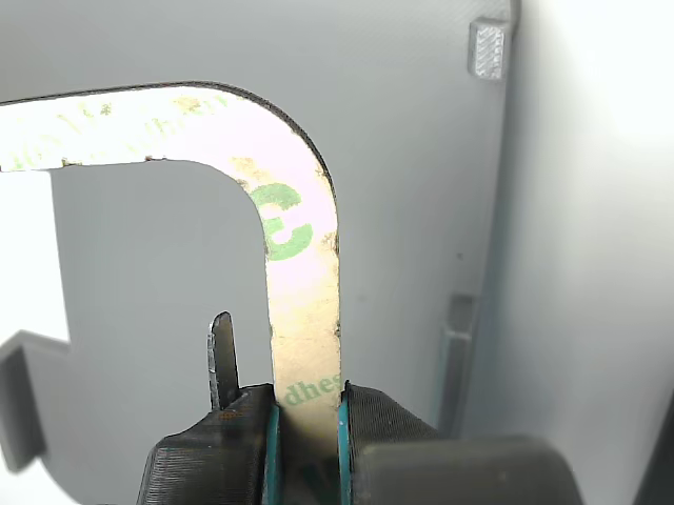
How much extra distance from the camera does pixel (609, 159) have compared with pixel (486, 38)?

0.044 meters

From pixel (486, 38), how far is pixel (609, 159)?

0.065 meters

